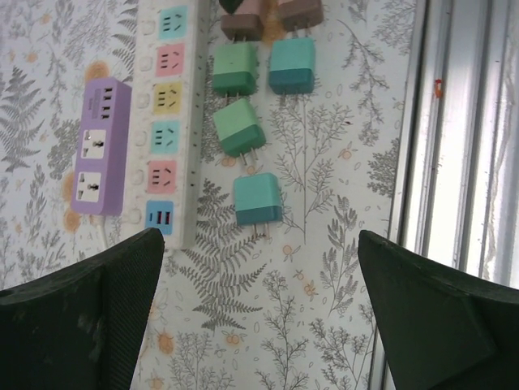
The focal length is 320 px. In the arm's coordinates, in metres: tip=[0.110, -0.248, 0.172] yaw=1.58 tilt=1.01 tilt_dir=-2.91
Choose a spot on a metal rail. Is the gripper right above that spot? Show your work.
Metal rail: pixel (454, 162)
Where the gripper would land: (317, 233)
Gap right in the image ~ 0.119 m
Gap up in the image ~ 0.060 m
Image right, in the arm's axes = (cos(yaw), sin(yaw)) = (cos(1.58), sin(1.58)) = (-0.009, 1.000)
Image up, in the arm's axes = (-sin(yaw), cos(yaw)) = (-1.000, -0.009)
Move = gap right * image right + gap up * image up = 0.119 * (-0.009, 1.000) + 0.060 * (-1.000, -0.009) = (-0.061, 0.118) m
Goal = tip + move = (0.110, -0.248) + (-0.061, 0.118) = (0.049, -0.130) m
Length of the move = sqrt((-0.061)**2 + 0.118**2) = 0.133 m
Lined up (within 0.02 m)? 0.133 >= 0.02, so no
